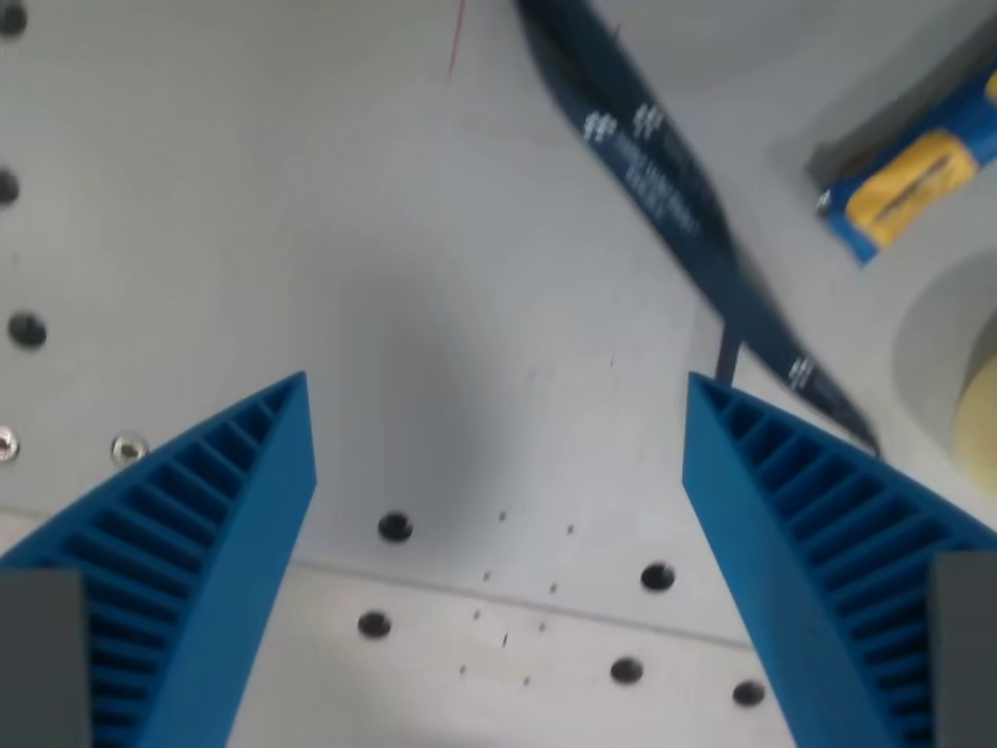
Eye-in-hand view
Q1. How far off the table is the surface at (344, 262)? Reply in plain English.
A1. The surface at (344, 262) is 0.0 cm above the table.

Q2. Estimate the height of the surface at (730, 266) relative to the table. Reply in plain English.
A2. Relative to the table, the height of the surface at (730, 266) is 1.7 cm.

